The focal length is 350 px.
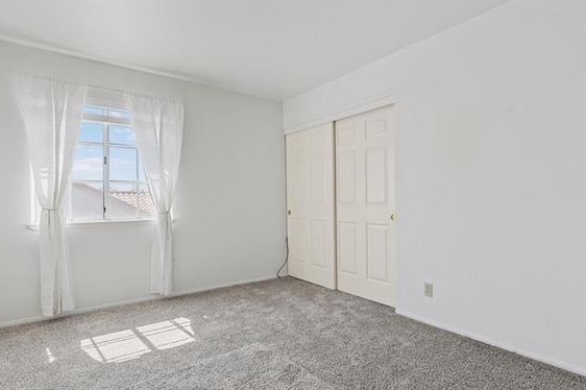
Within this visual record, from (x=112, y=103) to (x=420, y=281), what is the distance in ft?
11.0

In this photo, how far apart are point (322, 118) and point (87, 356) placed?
126 inches

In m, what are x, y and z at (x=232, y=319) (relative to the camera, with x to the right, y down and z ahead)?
(-0.54, 1.10, 3.06)

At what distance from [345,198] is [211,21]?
223cm

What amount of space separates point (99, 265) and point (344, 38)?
10.1 feet

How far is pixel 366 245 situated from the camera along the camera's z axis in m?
3.70

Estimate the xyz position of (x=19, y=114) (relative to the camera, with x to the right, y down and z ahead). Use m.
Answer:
(-2.33, -0.69, 2.94)

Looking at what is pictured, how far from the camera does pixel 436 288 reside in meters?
2.91

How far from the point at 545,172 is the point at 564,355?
3.77 ft

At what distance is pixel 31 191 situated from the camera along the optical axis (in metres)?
2.99

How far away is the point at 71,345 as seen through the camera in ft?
8.23

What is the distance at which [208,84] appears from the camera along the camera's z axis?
4.08 meters

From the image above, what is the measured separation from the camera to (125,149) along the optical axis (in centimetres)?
356

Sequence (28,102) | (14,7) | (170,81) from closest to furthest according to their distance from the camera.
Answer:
1. (14,7)
2. (28,102)
3. (170,81)

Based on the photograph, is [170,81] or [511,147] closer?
[511,147]

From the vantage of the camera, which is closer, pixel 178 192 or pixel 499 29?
pixel 499 29

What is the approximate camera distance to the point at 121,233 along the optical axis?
11.4 ft

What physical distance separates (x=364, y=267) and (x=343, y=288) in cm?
43

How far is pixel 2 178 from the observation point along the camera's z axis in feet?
9.39

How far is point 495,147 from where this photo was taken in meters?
2.54

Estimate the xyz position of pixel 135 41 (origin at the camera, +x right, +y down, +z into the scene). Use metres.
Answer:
(-1.34, -1.30, 2.95)

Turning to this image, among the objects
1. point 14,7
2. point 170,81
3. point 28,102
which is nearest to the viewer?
point 14,7
